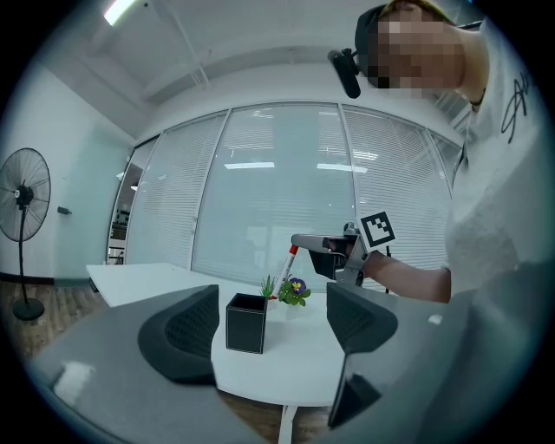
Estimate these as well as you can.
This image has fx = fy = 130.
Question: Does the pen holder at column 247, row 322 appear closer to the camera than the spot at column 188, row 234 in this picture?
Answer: Yes.

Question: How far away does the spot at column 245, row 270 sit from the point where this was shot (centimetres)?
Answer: Estimated at 76.9 centimetres.

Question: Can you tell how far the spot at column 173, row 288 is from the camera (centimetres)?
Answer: Estimated at 46.4 centimetres.

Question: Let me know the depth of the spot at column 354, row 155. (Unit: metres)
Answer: Its depth is about 0.832 metres.

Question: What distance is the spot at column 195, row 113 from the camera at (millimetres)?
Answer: 1185 millimetres, roughly.

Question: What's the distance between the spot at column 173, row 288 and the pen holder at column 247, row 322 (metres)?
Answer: They're about 0.479 metres apart.

